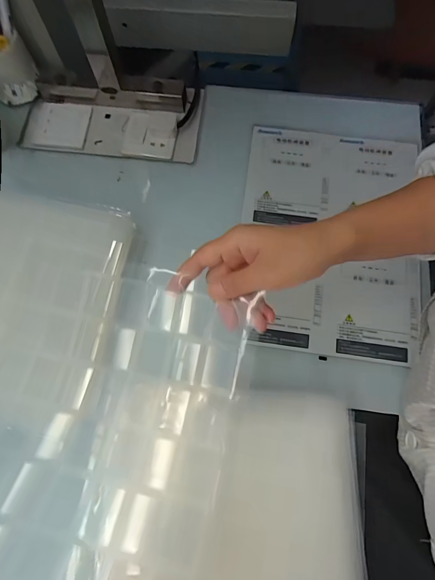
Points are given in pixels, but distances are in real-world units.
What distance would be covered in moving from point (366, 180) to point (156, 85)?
0.389 m

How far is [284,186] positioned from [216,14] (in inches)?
14.71

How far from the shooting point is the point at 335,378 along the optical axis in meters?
0.461

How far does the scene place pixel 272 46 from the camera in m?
0.733

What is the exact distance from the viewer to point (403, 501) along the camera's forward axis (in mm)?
426

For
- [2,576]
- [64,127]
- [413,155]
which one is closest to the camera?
[2,576]

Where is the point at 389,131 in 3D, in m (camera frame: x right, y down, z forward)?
(0.314, -0.290, 0.625)

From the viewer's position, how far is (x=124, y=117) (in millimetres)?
625

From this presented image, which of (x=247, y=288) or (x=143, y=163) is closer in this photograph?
(x=247, y=288)

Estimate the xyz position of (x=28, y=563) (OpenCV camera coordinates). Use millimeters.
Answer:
(-139, 202, 252)

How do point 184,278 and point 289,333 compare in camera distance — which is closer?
point 184,278

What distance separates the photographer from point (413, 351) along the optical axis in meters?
0.468

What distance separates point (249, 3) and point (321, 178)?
0.374 meters

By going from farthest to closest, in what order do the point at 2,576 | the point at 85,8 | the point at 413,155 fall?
the point at 413,155 > the point at 85,8 > the point at 2,576

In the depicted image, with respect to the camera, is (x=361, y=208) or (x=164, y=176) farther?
(x=164, y=176)

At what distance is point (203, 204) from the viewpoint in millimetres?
589

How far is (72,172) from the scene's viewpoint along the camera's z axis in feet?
1.876

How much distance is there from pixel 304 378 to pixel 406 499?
18.7 cm

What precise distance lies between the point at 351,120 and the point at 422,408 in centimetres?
51.8

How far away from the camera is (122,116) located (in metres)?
0.624

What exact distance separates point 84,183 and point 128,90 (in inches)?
7.13

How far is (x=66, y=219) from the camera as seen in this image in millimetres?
466

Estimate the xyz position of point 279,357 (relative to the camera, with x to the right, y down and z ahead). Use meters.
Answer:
(0.085, 0.093, 0.468)
